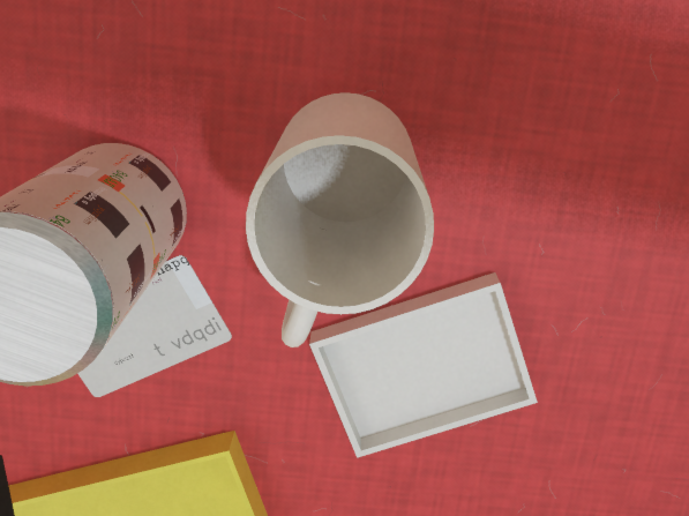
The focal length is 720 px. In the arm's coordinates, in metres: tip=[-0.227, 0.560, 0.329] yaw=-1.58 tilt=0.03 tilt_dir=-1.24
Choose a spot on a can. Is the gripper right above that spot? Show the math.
Can: pixel (52, 264)
Going straight down, the gripper lands at: (366, 141)
Gap right in the image ≈ -0.107 m
Gap up in the image ≈ -0.018 m
Image right, in the arm's axes = (cos(yaw), sin(yaw)) = (cos(-1.58), sin(-1.58)) = (-0.009, -1.000)
Image up, in the arm's axes = (-sin(yaw), cos(yaw)) = (1.000, -0.009)
Move = gap right * image right + gap up * image up = -0.107 * (-0.009, -1.000) + (-0.018) * (1.000, -0.009) = (-0.017, 0.107) m
New position = tip + move = (-0.227, 0.560) + (-0.017, 0.107) = (-0.244, 0.667) m
Distance to move = sqrt((-0.017)^2 + 0.107^2) = 0.108 m
Lined up (within 0.02 m)? 0.108 >= 0.02, so no
